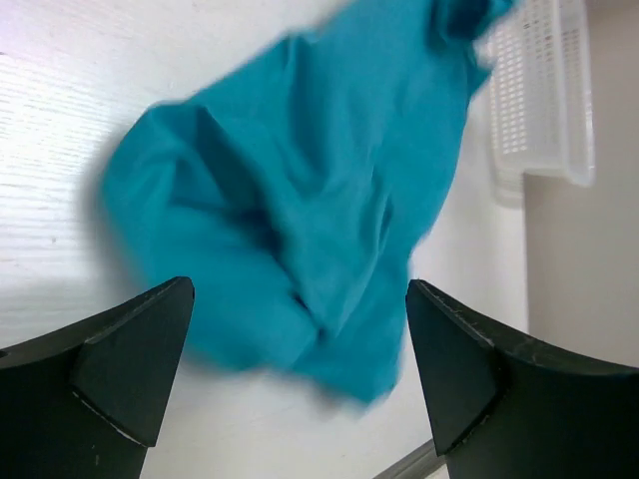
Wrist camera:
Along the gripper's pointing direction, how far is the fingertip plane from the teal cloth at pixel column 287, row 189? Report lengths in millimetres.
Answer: To be level with the teal cloth at pixel column 287, row 189, the gripper must still advance 115 millimetres.
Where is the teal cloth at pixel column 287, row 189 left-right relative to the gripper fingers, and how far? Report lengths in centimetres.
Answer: Compared with the fingertips, the teal cloth at pixel column 287, row 189 sits off to the side by 1.2 centimetres to the left.
